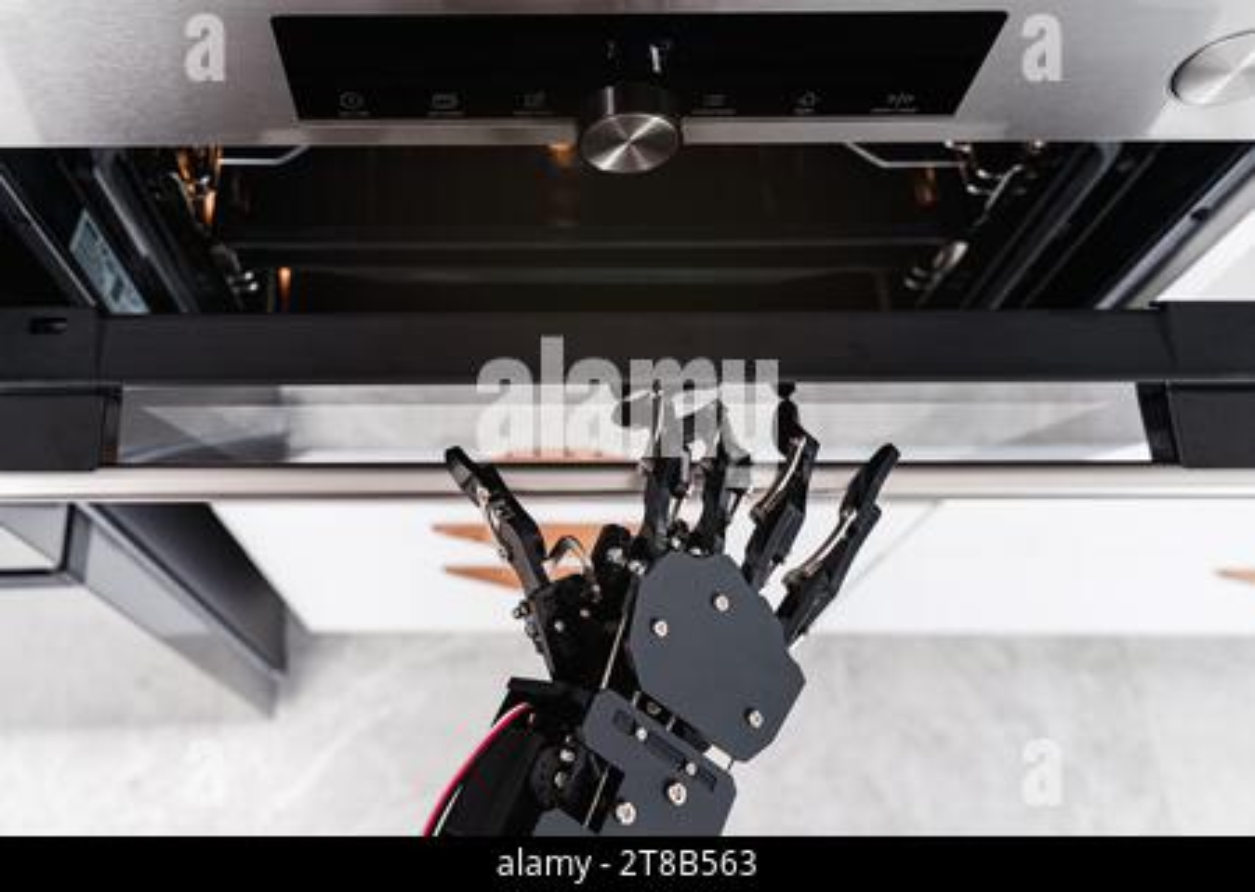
Query: how long the oven control panel at x=631, y=57 in real life
Answer in m. Leave out the unit.
Result: 0.317
Query: What would you say the width of the oven knob at x=631, y=129 is? Answer in m. Leave out the unit.
Result: 0.046
Query: Can the hand, opened 0.29m, get around the black robotic hand at x=651, y=645? Answer yes or no.
Result: Yes.
Query: Now find how far the oven control panel at x=631, y=57 is from the oven knob at x=631, y=129. Answer in m. Leave out the unit.
Result: 0.032
Query: Camera distance of the oven knob at x=631, y=129? Answer in m. Leave out the unit.
Result: 0.793
Query: depth from camera for the black robotic hand at x=651, y=645
Answer in m. Leave out the unit.
Result: 0.721
Query: How far does the camera sit from the red wire at x=469, y=765? Answer in m. Leave out the unit.
Result: 0.713
